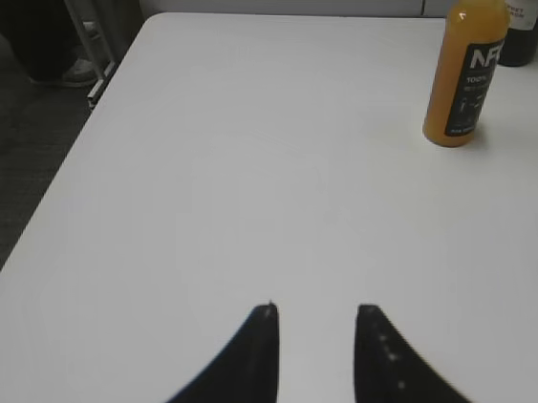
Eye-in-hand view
Question: If the gripper were to line up with the juice bottle at (476, 23), would it shift left or right? Tell me briefly.
Answer: Easy: right.

Question: How far ahead along the tool axis is the juice bottle at (476, 23) from the TCP? A rough figure will do. Tell me briefly.
Answer: Approx. 34 cm.

Question: What vertical correction in the tool frame aligns the tool tip with the juice bottle at (476, 23)? A rough figure will do. Tell me briefly.
Answer: Approximately 9 cm up.

